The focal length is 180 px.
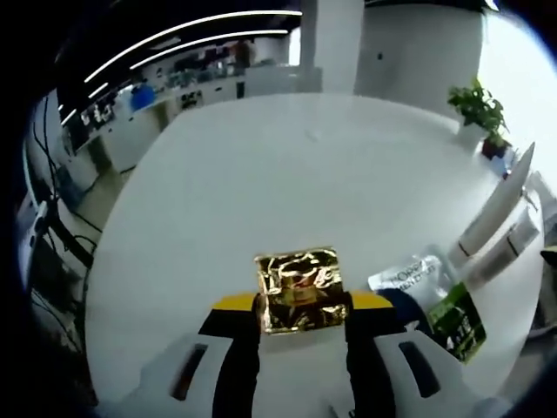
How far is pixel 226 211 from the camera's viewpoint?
0.226 meters

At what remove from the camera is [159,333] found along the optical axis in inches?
4.48

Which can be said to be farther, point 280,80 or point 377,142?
point 280,80

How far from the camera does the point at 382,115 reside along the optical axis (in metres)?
0.587

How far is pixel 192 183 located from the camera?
0.879ft

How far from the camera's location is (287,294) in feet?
0.392

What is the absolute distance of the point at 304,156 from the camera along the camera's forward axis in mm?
321

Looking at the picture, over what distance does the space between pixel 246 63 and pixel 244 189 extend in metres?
3.762

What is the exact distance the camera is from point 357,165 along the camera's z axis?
30.5cm

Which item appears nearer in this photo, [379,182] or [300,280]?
[300,280]

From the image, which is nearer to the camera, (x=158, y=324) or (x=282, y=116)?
(x=158, y=324)

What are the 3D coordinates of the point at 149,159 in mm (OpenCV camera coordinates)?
(-373, -139, 343)

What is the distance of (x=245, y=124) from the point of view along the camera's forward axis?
0.448m

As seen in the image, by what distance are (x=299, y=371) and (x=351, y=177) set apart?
10.49 inches

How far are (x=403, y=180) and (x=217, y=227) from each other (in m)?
0.304

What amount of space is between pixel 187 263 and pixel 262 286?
105mm

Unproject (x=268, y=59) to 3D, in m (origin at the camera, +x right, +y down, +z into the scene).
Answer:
(-0.665, -3.719, 3.238)

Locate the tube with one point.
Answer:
[498,202]
